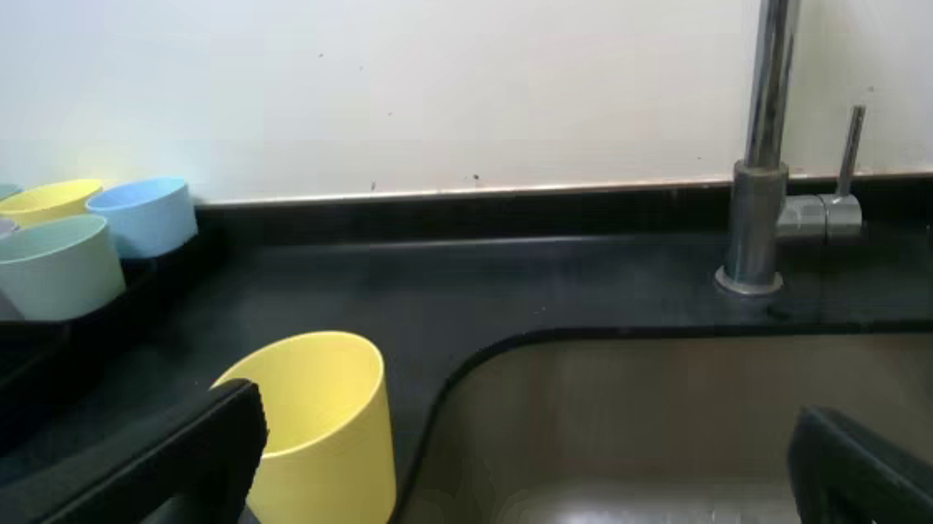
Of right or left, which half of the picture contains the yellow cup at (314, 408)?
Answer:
Left
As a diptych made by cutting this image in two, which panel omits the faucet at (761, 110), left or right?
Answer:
Left
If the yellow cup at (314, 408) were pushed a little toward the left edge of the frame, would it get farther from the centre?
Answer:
Yes
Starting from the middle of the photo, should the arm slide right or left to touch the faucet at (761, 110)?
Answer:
Right
